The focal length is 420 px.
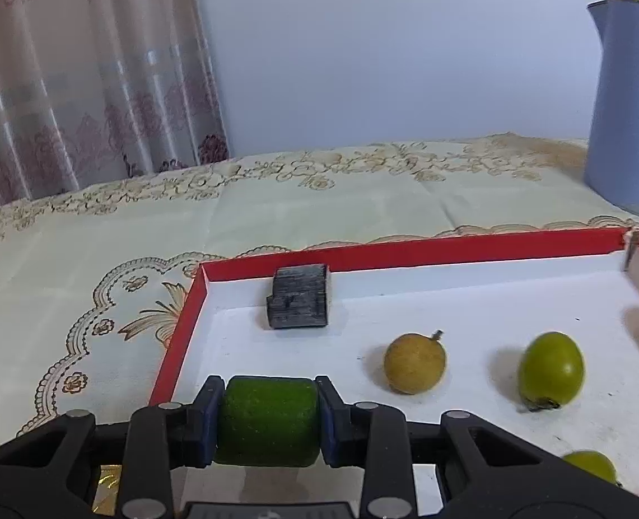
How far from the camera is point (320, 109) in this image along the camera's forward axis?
1.120 m

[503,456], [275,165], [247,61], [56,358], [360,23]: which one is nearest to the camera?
[503,456]

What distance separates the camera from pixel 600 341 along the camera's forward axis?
0.689 feet

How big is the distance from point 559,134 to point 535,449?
1130mm

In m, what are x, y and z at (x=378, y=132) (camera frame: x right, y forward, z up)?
(0.167, 1.113, 0.349)

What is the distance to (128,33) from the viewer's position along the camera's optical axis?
898mm

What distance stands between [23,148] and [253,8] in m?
0.705

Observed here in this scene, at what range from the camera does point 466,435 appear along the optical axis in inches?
3.20

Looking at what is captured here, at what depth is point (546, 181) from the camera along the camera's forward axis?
421 millimetres

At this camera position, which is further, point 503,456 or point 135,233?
point 135,233

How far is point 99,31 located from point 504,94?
1014 millimetres

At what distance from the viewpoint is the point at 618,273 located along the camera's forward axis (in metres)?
0.259

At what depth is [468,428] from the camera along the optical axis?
0.279 feet

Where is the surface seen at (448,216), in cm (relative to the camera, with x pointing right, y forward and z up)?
(11.4, 35.6, 3.8)

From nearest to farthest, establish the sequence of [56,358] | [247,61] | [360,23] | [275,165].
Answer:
[56,358], [275,165], [360,23], [247,61]

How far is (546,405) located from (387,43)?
3.318 ft

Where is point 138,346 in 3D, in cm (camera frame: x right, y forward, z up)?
(-11.3, 24.1, -5.4)

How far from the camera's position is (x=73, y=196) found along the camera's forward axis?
1.643 feet

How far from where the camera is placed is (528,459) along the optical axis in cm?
7.4

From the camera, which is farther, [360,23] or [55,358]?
[360,23]

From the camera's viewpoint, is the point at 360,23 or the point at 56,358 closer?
the point at 56,358

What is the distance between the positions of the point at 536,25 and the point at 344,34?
0.500m

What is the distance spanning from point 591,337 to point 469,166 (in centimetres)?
29.0
